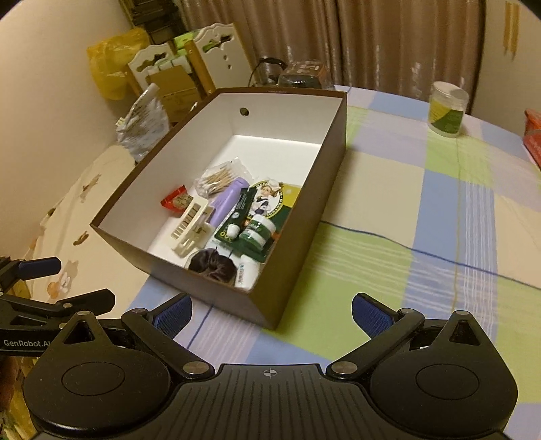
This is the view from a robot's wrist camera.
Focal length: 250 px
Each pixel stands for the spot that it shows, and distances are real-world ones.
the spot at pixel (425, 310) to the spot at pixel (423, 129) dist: 39.9 cm
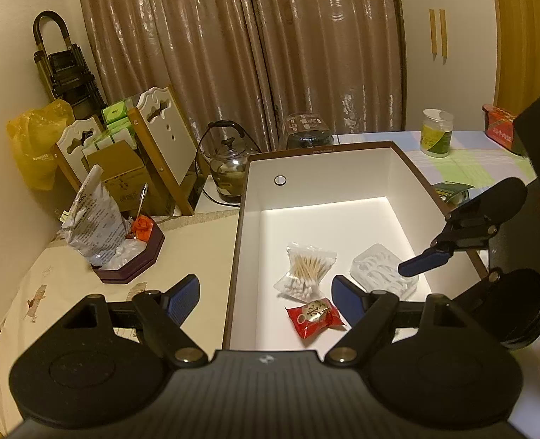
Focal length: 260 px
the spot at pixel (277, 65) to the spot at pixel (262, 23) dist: 27.0 cm
